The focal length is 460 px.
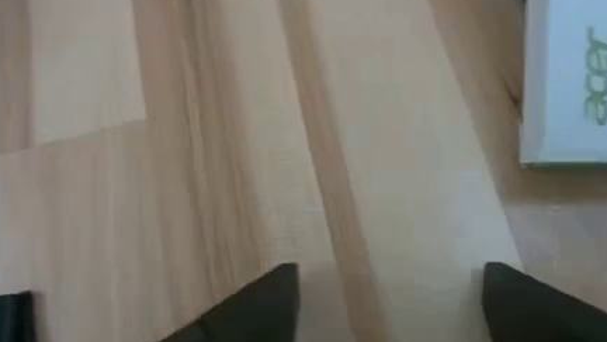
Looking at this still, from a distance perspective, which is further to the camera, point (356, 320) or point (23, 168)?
point (23, 168)

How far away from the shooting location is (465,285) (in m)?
0.106

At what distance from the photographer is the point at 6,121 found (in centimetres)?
14.3

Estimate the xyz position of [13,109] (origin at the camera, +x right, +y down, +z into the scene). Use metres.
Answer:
(-0.085, -0.018, 0.144)

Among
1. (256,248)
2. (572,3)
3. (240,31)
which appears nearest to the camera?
(572,3)

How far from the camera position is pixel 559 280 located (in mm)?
103

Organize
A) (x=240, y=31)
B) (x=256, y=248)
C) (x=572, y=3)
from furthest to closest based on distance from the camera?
(x=240, y=31), (x=256, y=248), (x=572, y=3)

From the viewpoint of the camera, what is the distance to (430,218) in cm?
11.3

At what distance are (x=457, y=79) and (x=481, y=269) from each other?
2.04 inches

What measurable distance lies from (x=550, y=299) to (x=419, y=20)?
0.282ft

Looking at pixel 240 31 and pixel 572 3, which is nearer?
pixel 572 3

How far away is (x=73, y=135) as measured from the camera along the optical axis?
0.138m

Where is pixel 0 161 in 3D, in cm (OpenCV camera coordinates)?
(-8.6, -0.2, 13.9)

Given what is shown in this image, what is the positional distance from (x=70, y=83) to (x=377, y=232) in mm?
100

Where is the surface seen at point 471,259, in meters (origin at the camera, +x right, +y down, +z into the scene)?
(0.041, 0.022, 0.108)

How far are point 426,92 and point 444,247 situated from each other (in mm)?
43

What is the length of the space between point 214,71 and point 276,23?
2.3 cm

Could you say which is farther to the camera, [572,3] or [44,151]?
[44,151]

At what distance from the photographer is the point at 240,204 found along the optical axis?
12.3 cm

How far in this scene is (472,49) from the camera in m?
0.126

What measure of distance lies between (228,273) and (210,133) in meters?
0.039

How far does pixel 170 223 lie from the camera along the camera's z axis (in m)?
0.124

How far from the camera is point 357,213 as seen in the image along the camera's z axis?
117 millimetres
